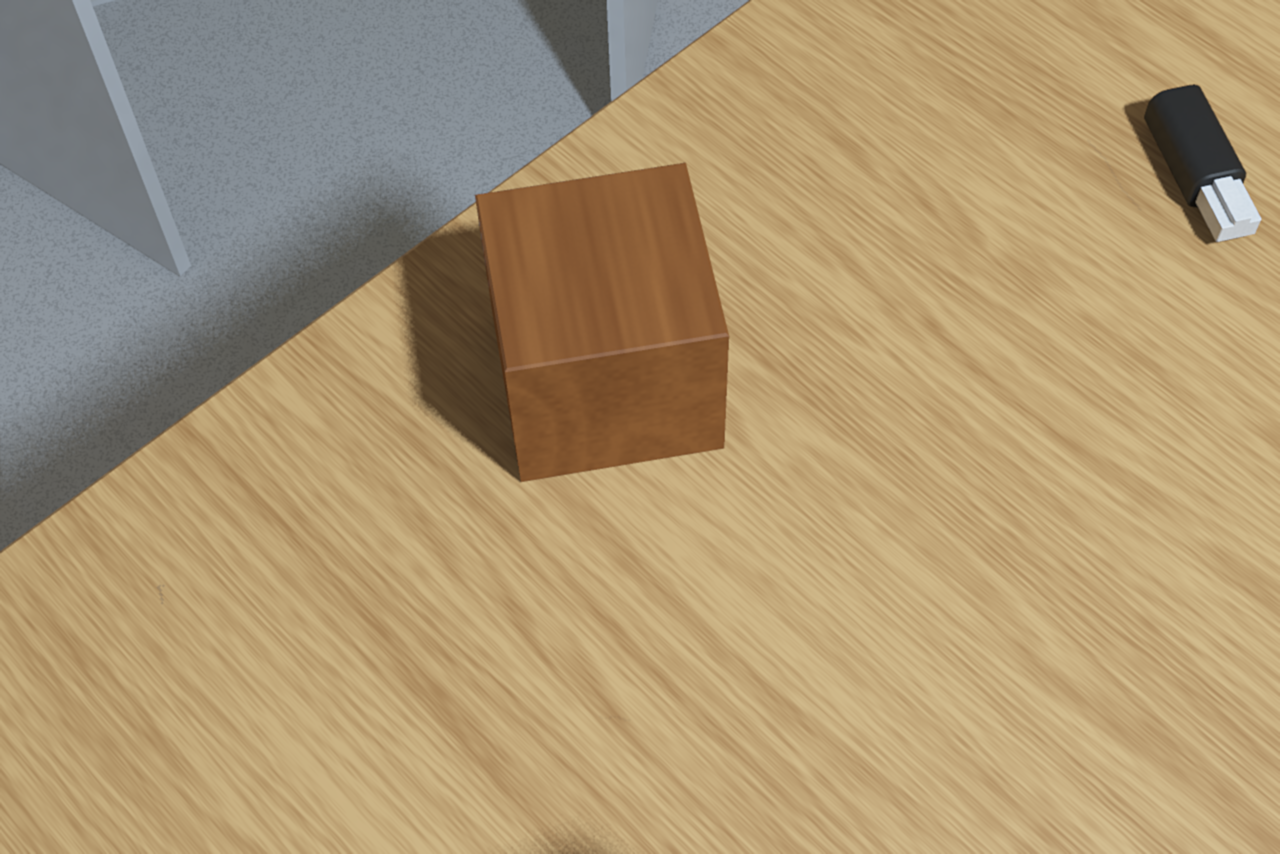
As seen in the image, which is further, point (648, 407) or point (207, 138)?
point (207, 138)

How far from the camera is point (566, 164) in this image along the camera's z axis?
1.771 ft

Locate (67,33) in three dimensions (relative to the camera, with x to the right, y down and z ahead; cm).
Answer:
(-43.3, -29.8, 139.6)

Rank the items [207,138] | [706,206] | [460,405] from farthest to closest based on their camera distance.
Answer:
1. [207,138]
2. [706,206]
3. [460,405]

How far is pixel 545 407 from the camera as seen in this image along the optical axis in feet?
1.493

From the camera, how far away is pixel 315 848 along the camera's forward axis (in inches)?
17.10

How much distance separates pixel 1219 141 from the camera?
20.53 inches

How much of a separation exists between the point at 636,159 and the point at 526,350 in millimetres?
119

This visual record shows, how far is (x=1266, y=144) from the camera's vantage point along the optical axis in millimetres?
539

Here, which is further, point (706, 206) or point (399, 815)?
point (706, 206)

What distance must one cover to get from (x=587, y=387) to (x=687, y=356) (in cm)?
2.6

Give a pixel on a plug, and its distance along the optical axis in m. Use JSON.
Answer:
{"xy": [1202, 160], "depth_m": 0.518}

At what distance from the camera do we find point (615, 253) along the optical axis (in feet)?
1.494

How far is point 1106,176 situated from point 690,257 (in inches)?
5.89

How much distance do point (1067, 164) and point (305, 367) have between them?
0.743ft

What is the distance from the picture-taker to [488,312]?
1.683 feet

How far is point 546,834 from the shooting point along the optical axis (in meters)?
0.435

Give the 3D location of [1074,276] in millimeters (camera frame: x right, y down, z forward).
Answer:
(122, -42, 516)
